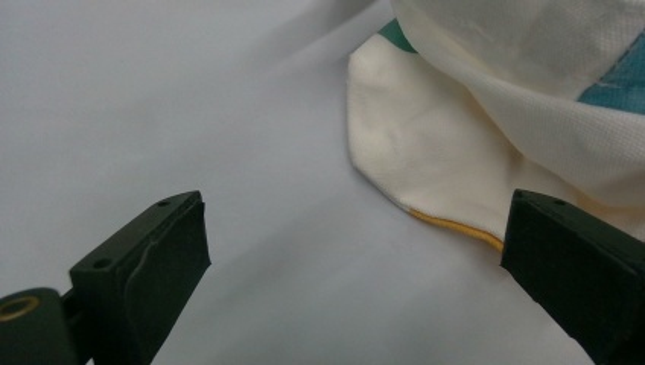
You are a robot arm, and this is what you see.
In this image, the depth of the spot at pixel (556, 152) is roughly 10.9 cm.
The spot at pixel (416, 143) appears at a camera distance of 14.2 cm.
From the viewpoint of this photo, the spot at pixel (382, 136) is 14.4 cm away.
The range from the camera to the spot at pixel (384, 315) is 13.1 cm.
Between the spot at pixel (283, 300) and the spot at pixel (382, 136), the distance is 8.0 cm.
